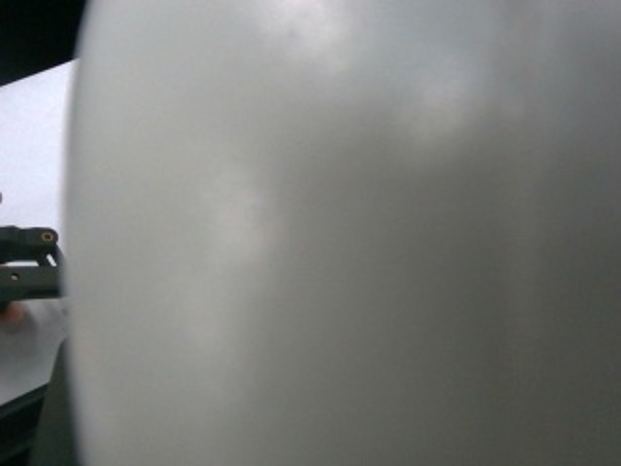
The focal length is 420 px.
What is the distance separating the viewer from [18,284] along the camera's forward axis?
0.614 ft

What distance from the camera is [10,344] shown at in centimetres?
23.0

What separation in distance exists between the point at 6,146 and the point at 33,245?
19.4 centimetres

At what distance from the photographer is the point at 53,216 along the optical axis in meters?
0.289

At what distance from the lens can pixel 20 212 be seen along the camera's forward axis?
0.291 metres

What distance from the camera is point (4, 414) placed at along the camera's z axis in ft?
0.524

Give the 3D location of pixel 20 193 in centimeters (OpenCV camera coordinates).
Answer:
(-21.2, -2.9, 30.2)

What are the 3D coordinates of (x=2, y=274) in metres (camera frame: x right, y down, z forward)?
(-0.138, 0.019, 0.185)

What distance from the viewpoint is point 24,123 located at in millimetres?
354

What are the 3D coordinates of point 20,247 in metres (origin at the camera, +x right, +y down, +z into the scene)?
(-0.136, 0.007, 0.195)

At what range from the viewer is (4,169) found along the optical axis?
318mm

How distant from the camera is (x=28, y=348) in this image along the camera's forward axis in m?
0.228

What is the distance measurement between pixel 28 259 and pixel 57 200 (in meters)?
0.113

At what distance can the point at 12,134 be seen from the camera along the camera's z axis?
1.130 feet
